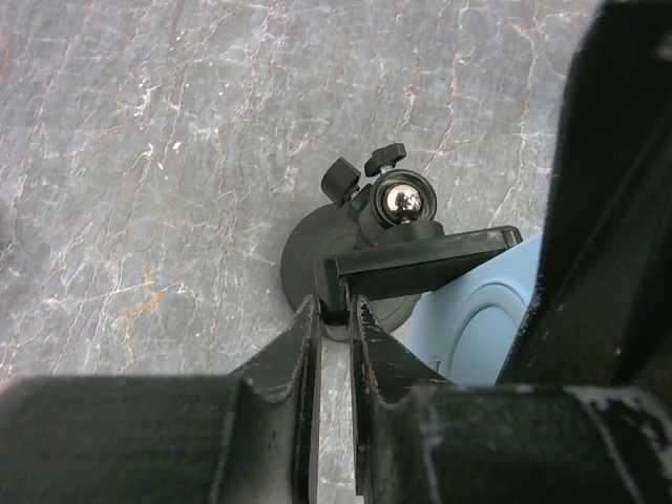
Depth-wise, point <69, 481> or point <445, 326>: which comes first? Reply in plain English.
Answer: Pretty sure it's point <69, 481>.
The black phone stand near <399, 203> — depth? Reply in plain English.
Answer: It's about 159 millimeters away.
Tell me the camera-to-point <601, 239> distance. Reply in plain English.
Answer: The camera is 67 millimeters from point <601, 239>.
